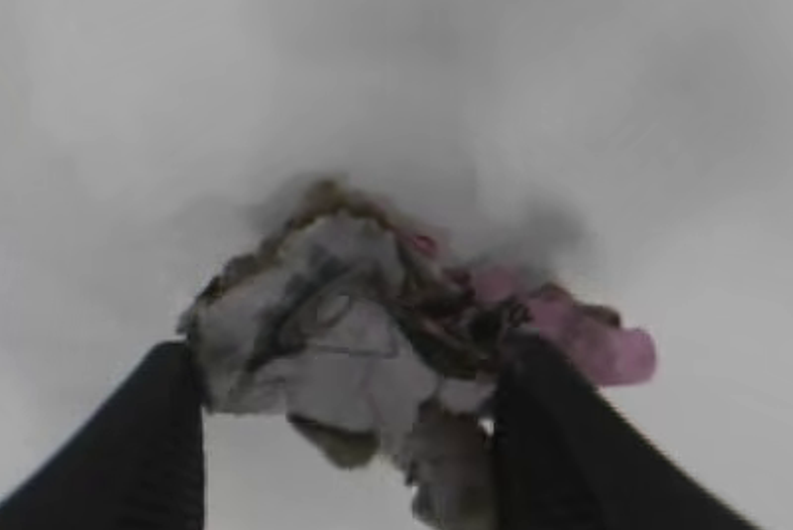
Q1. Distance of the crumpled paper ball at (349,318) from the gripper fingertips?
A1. 1.2 centimetres.

